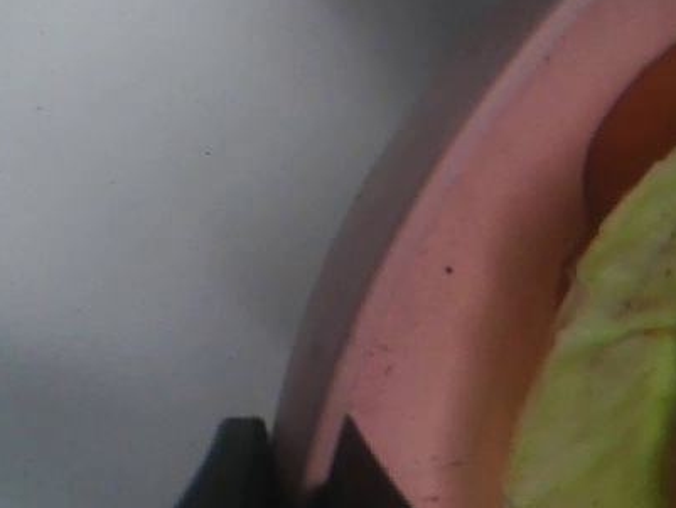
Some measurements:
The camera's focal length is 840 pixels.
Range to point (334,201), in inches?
9.9 in
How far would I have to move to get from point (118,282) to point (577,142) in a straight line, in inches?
5.5 in
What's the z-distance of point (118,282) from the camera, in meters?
0.222 m
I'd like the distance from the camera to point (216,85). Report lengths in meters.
0.220 m
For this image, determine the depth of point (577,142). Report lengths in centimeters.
11.9 cm
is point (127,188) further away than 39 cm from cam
nope
